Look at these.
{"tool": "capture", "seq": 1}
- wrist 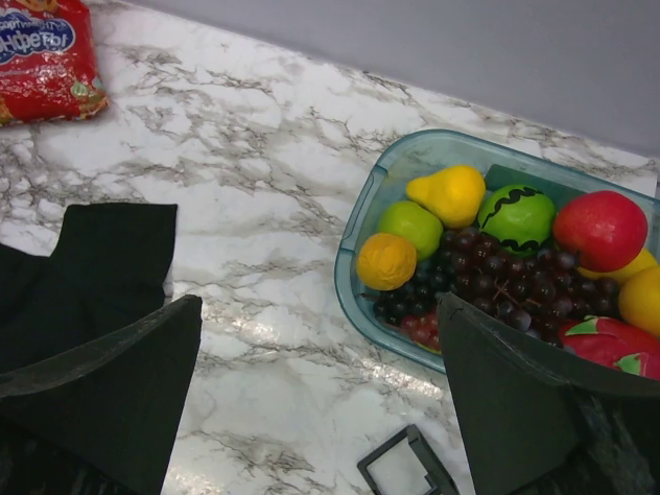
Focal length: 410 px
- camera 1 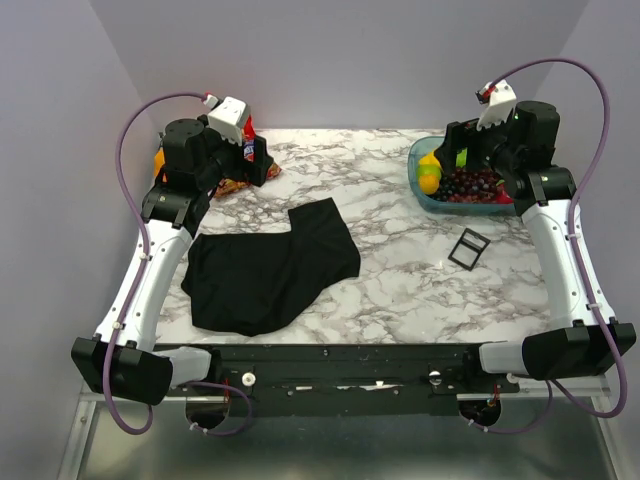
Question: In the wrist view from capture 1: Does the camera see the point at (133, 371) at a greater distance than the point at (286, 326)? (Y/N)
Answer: N

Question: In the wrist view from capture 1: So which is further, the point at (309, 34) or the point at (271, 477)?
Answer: the point at (309, 34)

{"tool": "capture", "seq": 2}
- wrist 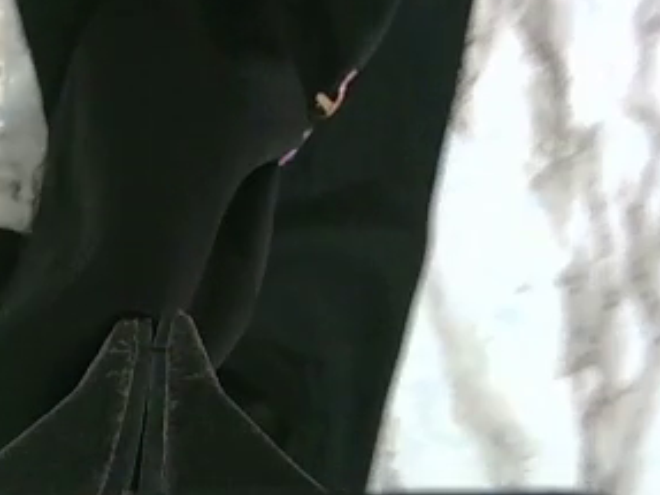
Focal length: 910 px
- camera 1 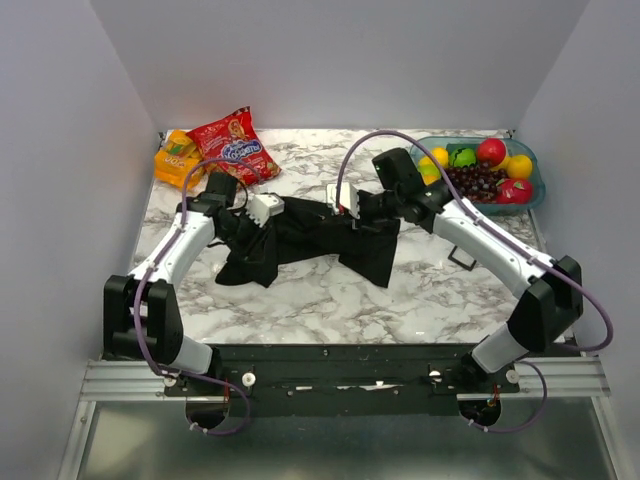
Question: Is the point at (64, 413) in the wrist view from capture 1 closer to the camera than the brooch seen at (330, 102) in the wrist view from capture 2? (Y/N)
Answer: Y

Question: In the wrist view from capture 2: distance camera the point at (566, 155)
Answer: approximately 426 millimetres

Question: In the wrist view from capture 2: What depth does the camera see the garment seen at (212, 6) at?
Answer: approximately 304 millimetres

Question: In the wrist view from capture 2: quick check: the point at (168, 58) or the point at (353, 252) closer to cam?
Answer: the point at (168, 58)

